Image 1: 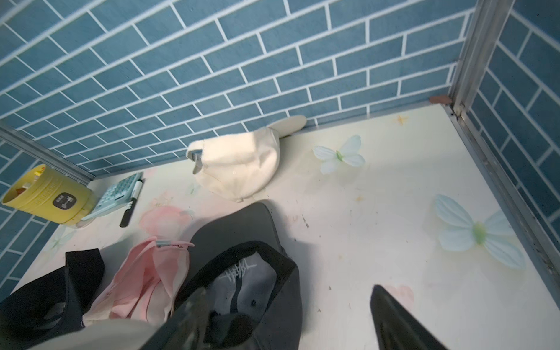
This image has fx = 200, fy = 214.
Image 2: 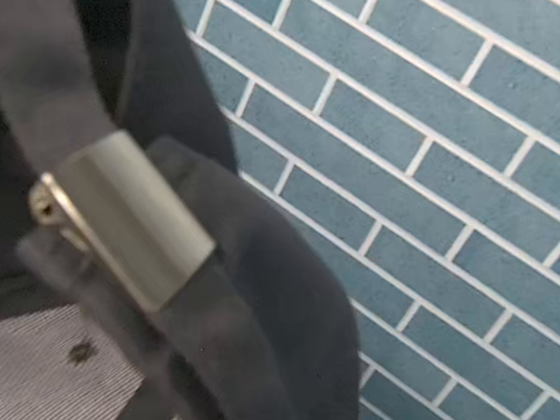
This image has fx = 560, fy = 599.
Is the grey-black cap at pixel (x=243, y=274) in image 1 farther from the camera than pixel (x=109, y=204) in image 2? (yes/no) Yes
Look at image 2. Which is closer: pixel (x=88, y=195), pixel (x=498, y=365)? Pixel (x=88, y=195)
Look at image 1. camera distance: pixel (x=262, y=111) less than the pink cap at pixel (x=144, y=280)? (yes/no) No
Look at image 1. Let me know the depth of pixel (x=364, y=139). 427 millimetres
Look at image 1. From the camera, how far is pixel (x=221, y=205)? 459 millimetres
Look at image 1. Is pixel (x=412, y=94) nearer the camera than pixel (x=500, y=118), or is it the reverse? Pixel (x=500, y=118)
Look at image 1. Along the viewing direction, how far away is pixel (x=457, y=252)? 267 millimetres
